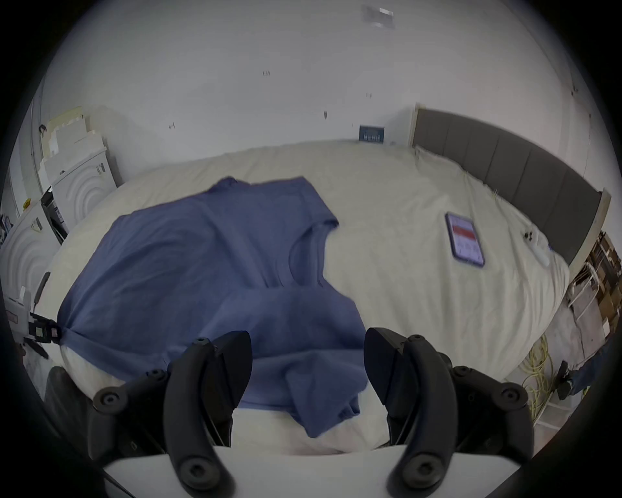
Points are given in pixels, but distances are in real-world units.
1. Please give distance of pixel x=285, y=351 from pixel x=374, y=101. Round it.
I'd say 1.31 m.
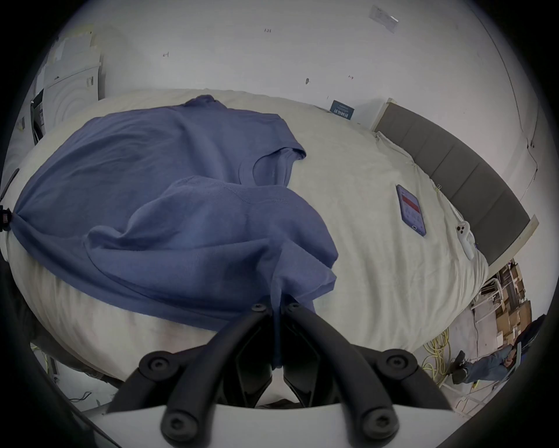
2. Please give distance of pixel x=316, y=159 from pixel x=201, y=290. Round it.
I'd say 0.29 m.
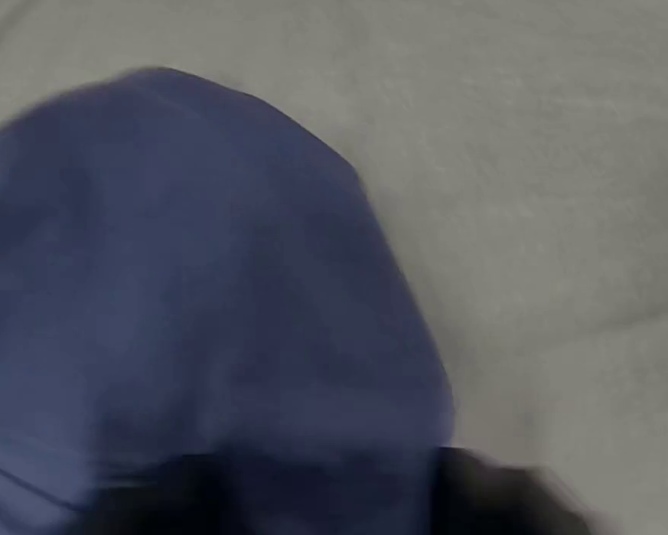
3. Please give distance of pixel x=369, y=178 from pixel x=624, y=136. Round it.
I'd say 0.13 m.
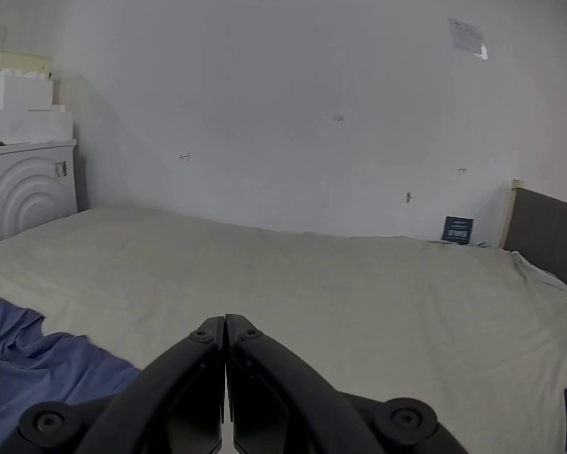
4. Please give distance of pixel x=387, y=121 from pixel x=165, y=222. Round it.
I'd say 0.99 m.
